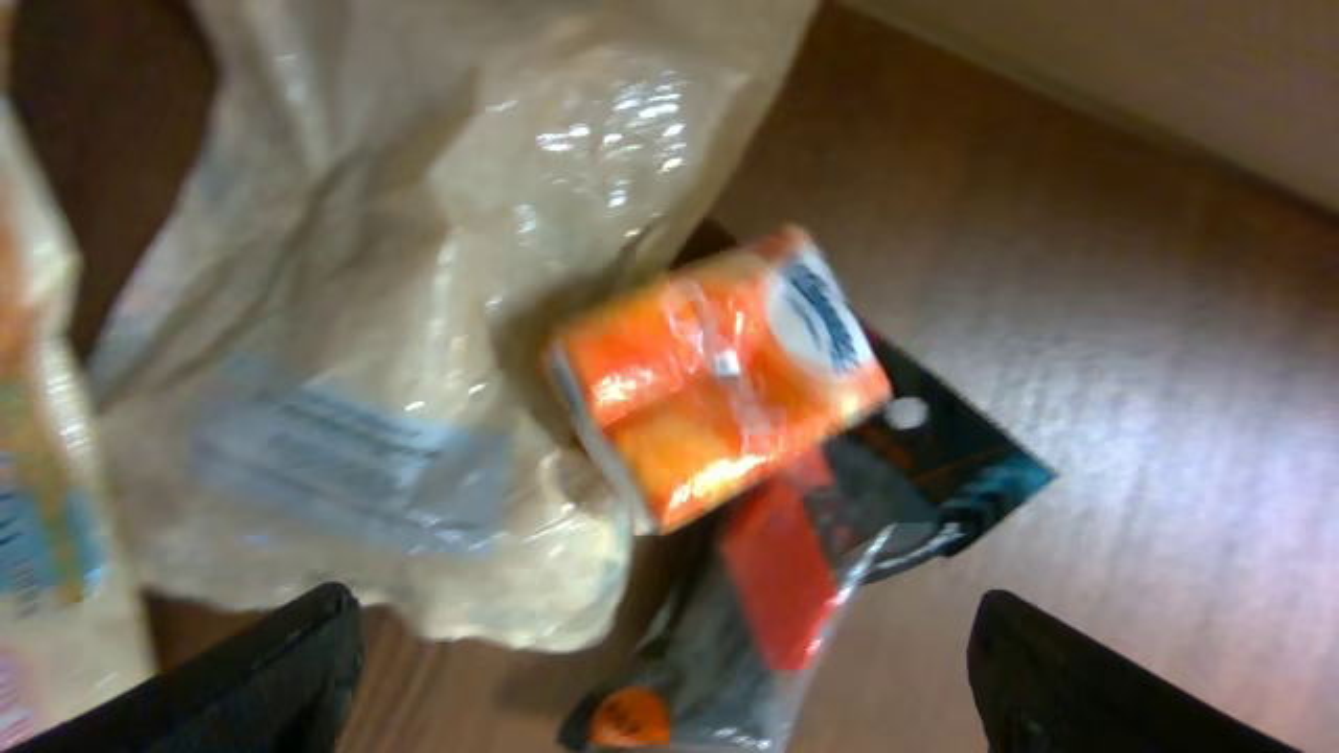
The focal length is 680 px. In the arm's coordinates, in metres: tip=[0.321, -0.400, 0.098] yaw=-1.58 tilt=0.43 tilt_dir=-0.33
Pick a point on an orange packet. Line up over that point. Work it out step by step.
Orange packet: at (722, 377)
Spot straight below the gripper: (627, 527)
Offset right in the picture ≈ 0.022 m
Offset up in the picture ≈ 0.034 m
Picture right, in the arm's axes = (cos(yaw), sin(yaw)) = (cos(-1.58), sin(-1.58)) = (-0.009, -1.000)
Picture up, in the arm's axes = (-sin(yaw), cos(yaw)) = (1.000, -0.009)
Move = offset right × picture right + offset up × picture up = 0.022 × (-0.009, -1.000) + 0.034 × (1.000, -0.009) = (0.034, -0.022) m
Target = tip + move = (0.321, -0.400) + (0.034, -0.022) = (0.355, -0.422) m
Distance to move = √(0.034² + (-0.022)²) = 0.040 m
Lined up already (within 0.02 m)? 0.040 ≥ 0.02, so no
